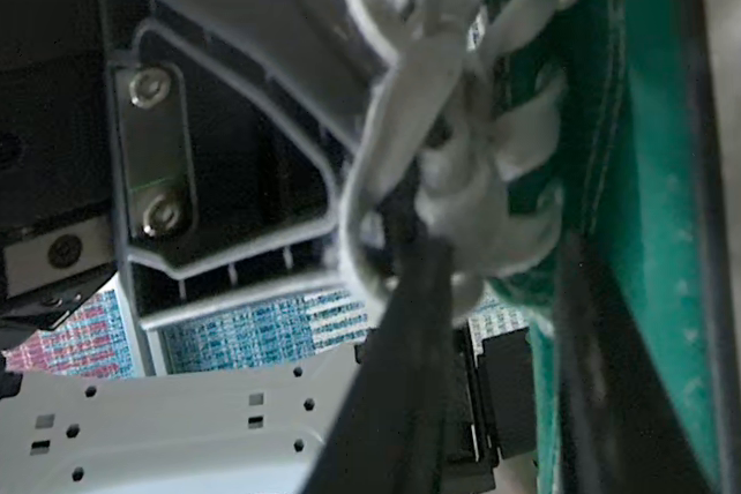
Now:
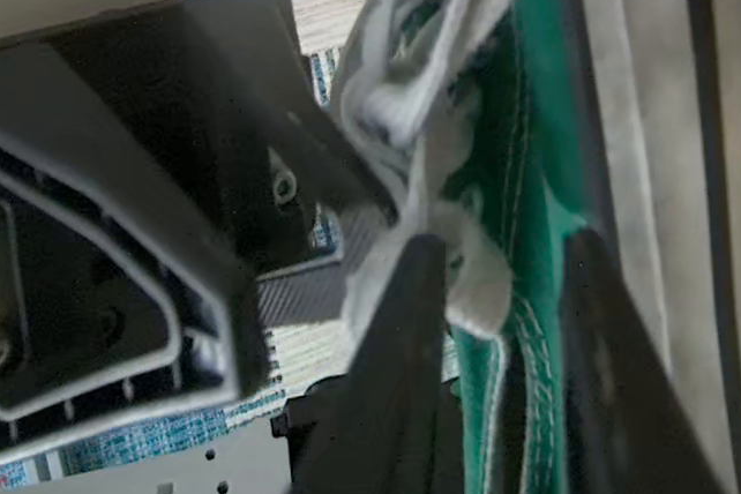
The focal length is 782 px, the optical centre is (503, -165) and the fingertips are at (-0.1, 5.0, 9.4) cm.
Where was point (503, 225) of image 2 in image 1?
[581, 221]
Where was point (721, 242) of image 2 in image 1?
out of view
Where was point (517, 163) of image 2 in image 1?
[601, 156]
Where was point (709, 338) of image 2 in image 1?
out of view
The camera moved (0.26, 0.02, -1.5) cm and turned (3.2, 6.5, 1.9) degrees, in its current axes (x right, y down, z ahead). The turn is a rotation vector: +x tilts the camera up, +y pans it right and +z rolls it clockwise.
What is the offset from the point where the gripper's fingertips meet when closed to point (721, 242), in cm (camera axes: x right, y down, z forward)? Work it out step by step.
In image 1: out of view, so can't triangulate
Depth by eye ≈ 11.4 cm
Right of the camera ≈ 3.2 cm
Down from the camera ≈ 5.6 cm
From the fingertips = (right, down, depth) − fingertips = (3.2, 5.6, 11.4) − (-0.1, 5.0, 9.4) = (3.3, 0.6, 2.0) cm
Between the fingers? maybe
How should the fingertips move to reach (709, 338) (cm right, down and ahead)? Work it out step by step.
In image 1: out of view, so can't triangulate
Depth by eye ≈ 11.6 cm
Right of the camera ≈ 3.1 cm
Down from the camera ≈ 7.0 cm
From the fingertips = (right, down, depth) − fingertips = (3.1, 7.0, 11.6) − (-0.1, 5.0, 9.4) = (3.2, 2.0, 2.2) cm
Between the fingers? no
